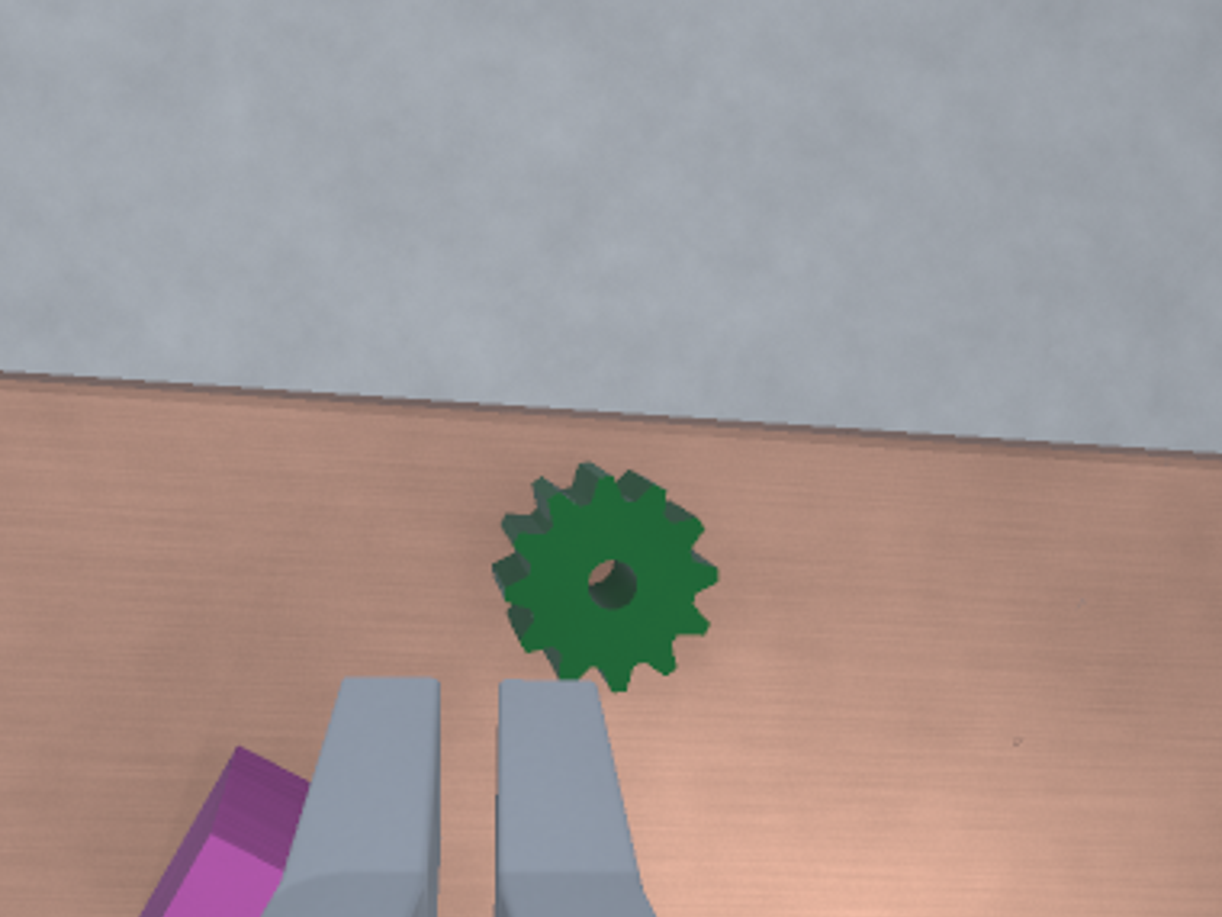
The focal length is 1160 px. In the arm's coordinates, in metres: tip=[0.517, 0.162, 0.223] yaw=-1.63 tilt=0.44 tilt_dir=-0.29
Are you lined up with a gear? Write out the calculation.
Gear: at (625, 596)
Where the gripper would land: (415, 525)
Offset right in the image: about 0.042 m
Offset up in the image: about -0.011 m
Image right, in the arm's axes = (cos(yaw), sin(yaw)) = (cos(-1.63), sin(-1.63)) = (-0.059, -0.998)
Image up, in the arm's axes = (-sin(yaw), cos(yaw)) = (0.998, -0.059)
Move = offset right * image right + offset up * image up = 0.042 * (-0.059, -0.998) + (-0.011) * (0.998, -0.059) = (-0.013, -0.041) m
Target = tip + move = (0.517, 0.162) + (-0.013, -0.041) = (0.504, 0.121) m
Distance to move = sqrt((-0.013)^2 + (-0.041)^2) = 0.043 m
Lined up (within 0.02 m)? 0.043 >= 0.02, so no
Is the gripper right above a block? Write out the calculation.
Block: at (229, 854)
Where the gripper would land: (415, 525)
Offset right in the image: about -0.033 m
Offset up in the image: about -0.050 m
Image right, in the arm's axes = (cos(yaw), sin(yaw)) = (cos(-1.63), sin(-1.63)) = (-0.059, -0.998)
Image up, in the arm's axes = (-sin(yaw), cos(yaw)) = (0.998, -0.059)
Move = offset right * image right + offset up * image up = -0.033 * (-0.059, -0.998) + (-0.050) * (0.998, -0.059) = (-0.048, 0.036) m
Target = tip + move = (0.517, 0.162) + (-0.048, 0.036) = (0.469, 0.198) m
Distance to move = sqrt((-0.048)^2 + 0.036^2) = 0.060 m
Lined up (within 0.02 m)? 0.060 >= 0.02, so no
